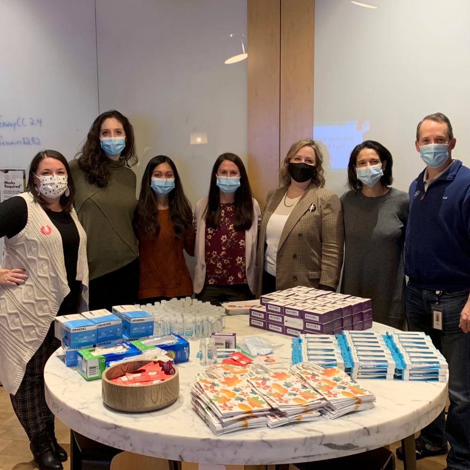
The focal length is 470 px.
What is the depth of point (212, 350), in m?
1.651
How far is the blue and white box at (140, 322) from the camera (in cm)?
178.0
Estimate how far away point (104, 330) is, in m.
1.664
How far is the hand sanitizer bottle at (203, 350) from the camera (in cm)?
166.9
